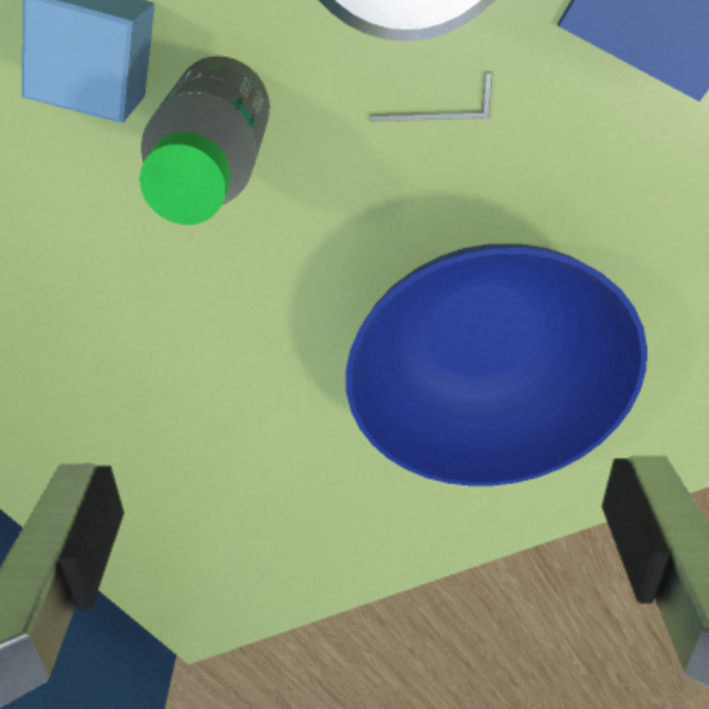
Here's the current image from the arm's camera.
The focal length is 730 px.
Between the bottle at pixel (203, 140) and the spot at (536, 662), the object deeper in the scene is the spot at (536, 662).
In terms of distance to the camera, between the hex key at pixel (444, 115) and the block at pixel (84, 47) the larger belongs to the hex key.
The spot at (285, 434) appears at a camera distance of 0.45m.
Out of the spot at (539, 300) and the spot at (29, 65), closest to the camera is the spot at (29, 65).
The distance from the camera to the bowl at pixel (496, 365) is 0.41m.
